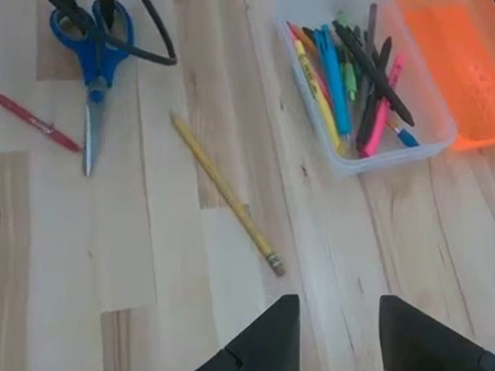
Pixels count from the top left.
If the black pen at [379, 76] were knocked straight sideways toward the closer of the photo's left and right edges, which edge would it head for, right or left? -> Right
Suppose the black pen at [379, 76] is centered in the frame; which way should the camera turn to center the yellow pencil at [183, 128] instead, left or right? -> Left
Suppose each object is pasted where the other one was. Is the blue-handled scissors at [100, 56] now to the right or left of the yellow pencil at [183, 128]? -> Right
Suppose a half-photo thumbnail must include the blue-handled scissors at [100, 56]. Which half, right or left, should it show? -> Left
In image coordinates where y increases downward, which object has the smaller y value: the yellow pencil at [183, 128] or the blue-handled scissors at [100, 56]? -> The blue-handled scissors
